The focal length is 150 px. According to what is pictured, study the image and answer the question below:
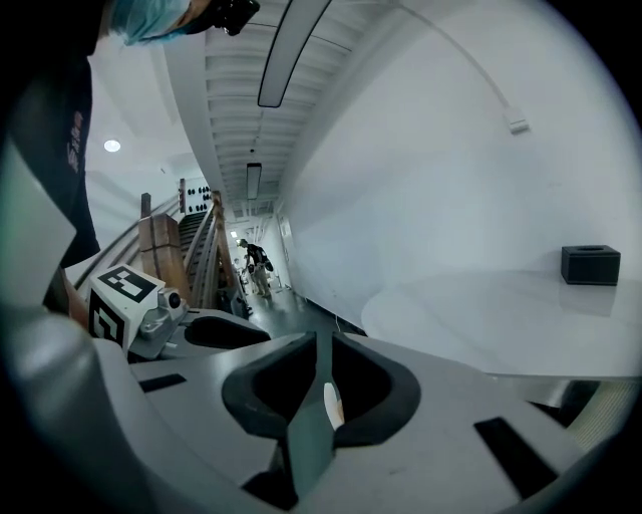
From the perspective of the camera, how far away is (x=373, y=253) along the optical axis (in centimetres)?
108.9

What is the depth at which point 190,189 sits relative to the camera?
4520 millimetres

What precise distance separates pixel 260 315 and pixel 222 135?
2.815m

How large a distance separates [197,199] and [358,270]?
6.729 m

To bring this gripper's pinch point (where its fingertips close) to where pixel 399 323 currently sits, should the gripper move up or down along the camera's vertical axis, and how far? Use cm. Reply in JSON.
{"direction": "down", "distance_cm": 11.9}

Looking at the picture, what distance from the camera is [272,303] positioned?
313.6 cm

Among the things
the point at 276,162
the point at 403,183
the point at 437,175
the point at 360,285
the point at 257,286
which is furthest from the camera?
the point at 257,286

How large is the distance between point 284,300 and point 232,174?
2.669 m

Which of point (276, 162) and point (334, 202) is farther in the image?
point (276, 162)

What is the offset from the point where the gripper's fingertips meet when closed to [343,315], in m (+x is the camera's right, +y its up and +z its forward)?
(0.239, -0.604, 1.586)

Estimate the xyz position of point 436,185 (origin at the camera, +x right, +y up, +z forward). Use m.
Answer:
(0.546, 0.357, 0.589)

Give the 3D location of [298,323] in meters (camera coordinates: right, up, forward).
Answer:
(-0.354, -0.909, 2.026)

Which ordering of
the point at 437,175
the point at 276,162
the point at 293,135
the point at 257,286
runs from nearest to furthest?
the point at 437,175 → the point at 293,135 → the point at 276,162 → the point at 257,286

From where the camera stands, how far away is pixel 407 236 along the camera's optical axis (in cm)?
80.9

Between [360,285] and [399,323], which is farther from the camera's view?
[360,285]

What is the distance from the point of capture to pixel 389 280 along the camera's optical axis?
39.44 inches

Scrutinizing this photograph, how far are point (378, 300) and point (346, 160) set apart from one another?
1106 mm

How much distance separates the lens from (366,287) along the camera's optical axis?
123.9 centimetres

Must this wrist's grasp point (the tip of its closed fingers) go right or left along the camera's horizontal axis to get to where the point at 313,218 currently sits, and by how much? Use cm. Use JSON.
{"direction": "left", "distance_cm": 11.8}

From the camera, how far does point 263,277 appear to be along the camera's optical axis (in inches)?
148.09

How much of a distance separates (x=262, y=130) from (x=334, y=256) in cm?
179.8

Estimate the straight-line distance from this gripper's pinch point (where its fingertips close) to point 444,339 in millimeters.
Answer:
319

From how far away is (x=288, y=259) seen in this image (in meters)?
3.433

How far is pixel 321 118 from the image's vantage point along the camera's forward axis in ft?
3.994

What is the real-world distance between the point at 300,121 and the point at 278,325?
2.763m

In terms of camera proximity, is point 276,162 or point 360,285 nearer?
point 360,285

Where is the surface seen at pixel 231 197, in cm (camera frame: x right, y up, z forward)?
(-203.0, 136.3, 290.2)
